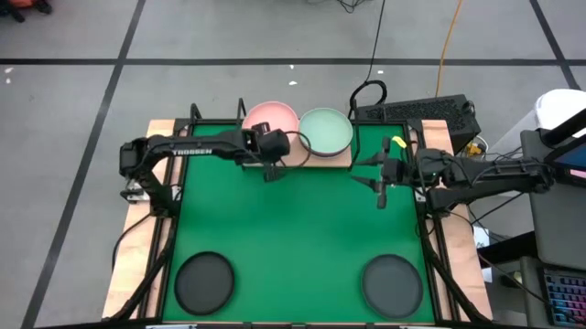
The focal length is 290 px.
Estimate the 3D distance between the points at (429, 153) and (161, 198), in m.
0.754
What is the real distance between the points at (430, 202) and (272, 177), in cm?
50.4
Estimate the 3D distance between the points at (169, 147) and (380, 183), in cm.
51.5
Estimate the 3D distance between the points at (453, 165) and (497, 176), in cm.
11.1
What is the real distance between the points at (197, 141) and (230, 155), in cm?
8.5
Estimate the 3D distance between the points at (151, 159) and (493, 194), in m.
0.909
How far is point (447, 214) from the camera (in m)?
0.918
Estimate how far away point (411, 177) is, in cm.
70.3
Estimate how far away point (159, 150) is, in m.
0.658
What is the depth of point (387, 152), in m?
0.749
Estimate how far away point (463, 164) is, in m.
0.690
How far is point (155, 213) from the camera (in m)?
0.933
